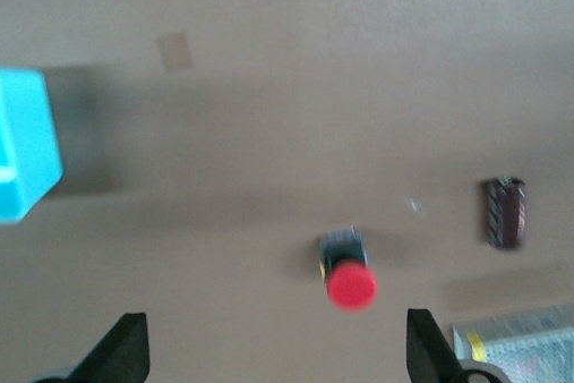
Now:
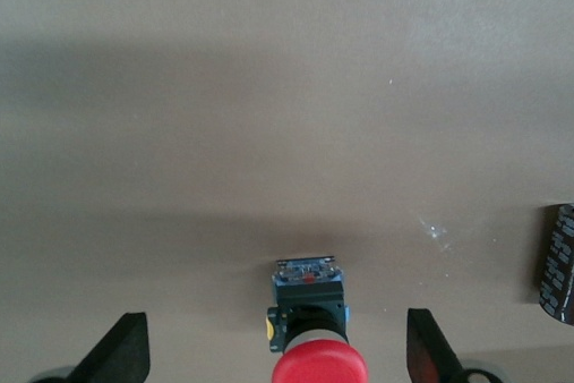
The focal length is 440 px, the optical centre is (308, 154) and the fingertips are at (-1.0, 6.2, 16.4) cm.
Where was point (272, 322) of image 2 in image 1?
[323, 264]
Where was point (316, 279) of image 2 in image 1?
[346, 241]
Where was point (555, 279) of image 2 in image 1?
[493, 225]
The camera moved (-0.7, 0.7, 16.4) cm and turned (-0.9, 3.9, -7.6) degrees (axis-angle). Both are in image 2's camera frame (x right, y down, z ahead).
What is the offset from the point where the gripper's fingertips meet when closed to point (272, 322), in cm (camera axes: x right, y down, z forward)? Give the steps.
Same point in image 1: (323, 264)
Lens distortion: small
Without the rotation = (323, 264) rotated by (0.9, -3.9, 7.6) degrees = (279, 256)
Disparity in y = 256 - 322 = -66 px
Pixels from centre = 256 - 154 = 102 px
Depth = (focal length · move down - pixels from centre · move ahead) / disparity = (440 · 0.7 - 102 · 16.4) / (-66) = (308 - 1672.8) / (-66) = -1364.8 / (-66) = 20.7 cm
Right of the camera = (x - centre x) · depth / focal length = (272 - 308) · 20.7 / 440 = -1.7 cm
Down from the camera = (y - centre y) · depth / focal length = (322 - 154) · 20.7 / 440 = 7.9 cm
Offset = (right, down, depth) - fingertips = (-1.7, 7.9, 20.7) - (-1.0, 6.2, 16.4) = (-0.7, 1.7, 4.3) cm
Would closing now pinch that exact spot? no
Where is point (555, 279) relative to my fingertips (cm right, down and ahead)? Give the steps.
Same point in image 1: (493, 225)
Lens distortion: small
Without the rotation = (493, 225) rotated by (0.9, -3.9, 7.6) degrees = (448, 237)
Disparity in x = 448 - 555 = -107 px
Pixels from centre = 448 - 308 = 140 px
Depth = (focal length · move right - pixels from centre · move ahead) / disparity = (440 · (-0.7) - 140 · 16.4) / (-107) = (-308 - 2296) / (-107) = -2604 / (-107) = 24.3 cm
Right of the camera ≈ 13.8 cm
Down from the camera ≈ 7.0 cm
Offset = (right, down, depth) - fingertips = (13.8, 7.0, 24.3) - (-1.0, 6.2, 16.4) = (14.8, 0.8, 7.9) cm
Would closing now pinch that exact spot? no
